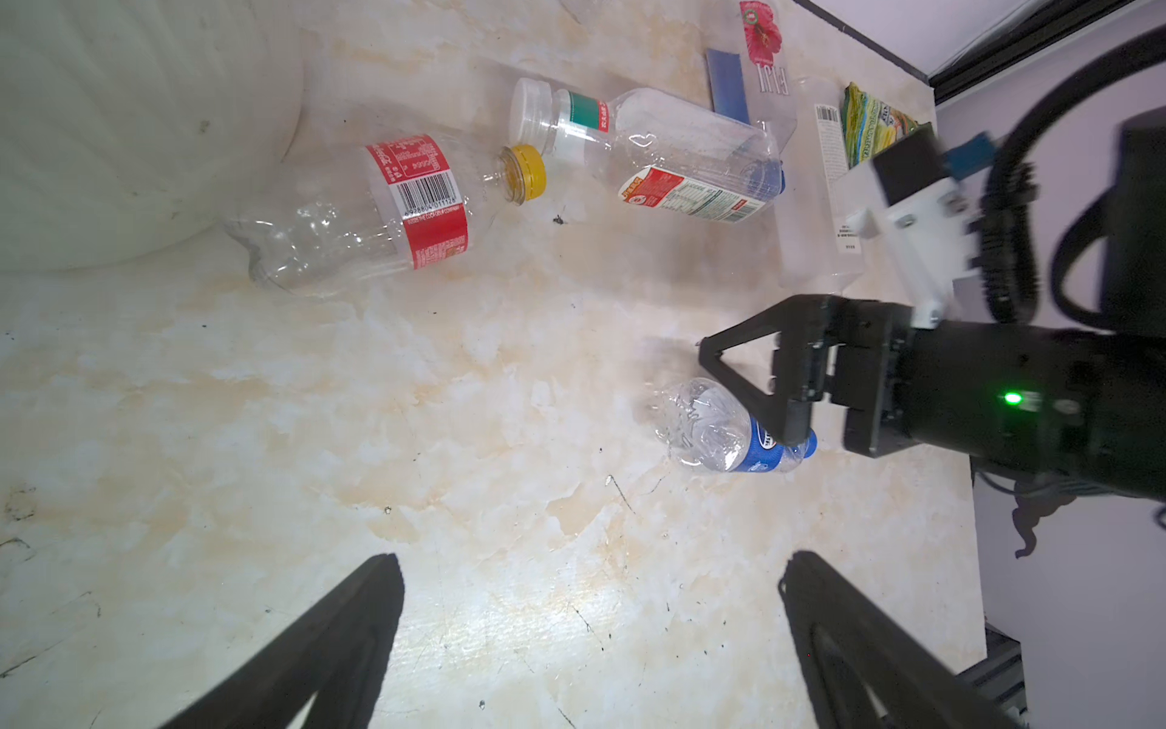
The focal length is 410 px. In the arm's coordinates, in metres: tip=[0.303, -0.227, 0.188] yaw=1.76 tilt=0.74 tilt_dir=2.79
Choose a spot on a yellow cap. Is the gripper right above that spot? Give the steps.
Yellow cap: at (528, 155)
Spot straight below the gripper: (461, 477)
Offset right in the image ~ 0.023 m
Offset up in the image ~ 0.181 m
Image right, in the arm's axes = (cos(yaw), sin(yaw)) = (cos(1.76), sin(1.76)) = (-0.188, 0.982)
Image up, in the arm's axes = (-sin(yaw), cos(yaw)) = (-0.982, -0.188)
Move = offset right * image right + offset up * image up = 0.023 * (-0.188, 0.982) + 0.181 * (-0.982, -0.188) = (-0.182, -0.011) m
New position = tip + move = (0.303, -0.227) + (-0.182, -0.011) = (0.121, -0.238) m
Length of the move = sqrt((-0.182)**2 + (-0.011)**2) = 0.182 m
Lined up (within 0.02 m)? 0.182 >= 0.02, so no
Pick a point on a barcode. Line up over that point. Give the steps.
Barcode: at (427, 193)
Spot straight below the gripper: (461, 477)
Offset right in the image ~ -0.033 m
Offset up in the image ~ 0.138 m
Image right, in the arm's axes = (cos(yaw), sin(yaw)) = (cos(1.76), sin(1.76)) = (-0.188, 0.982)
Image up, in the arm's axes = (-sin(yaw), cos(yaw)) = (-0.982, -0.188)
Move = offset right * image right + offset up * image up = -0.033 * (-0.188, 0.982) + 0.138 * (-0.982, -0.188) = (-0.129, -0.058) m
New position = tip + move = (0.303, -0.227) + (-0.129, -0.058) = (0.174, -0.285) m
Length of the move = sqrt((-0.129)**2 + (-0.058)**2) = 0.141 m
Already lined up (within 0.02 m)? 0.141 >= 0.02, so no
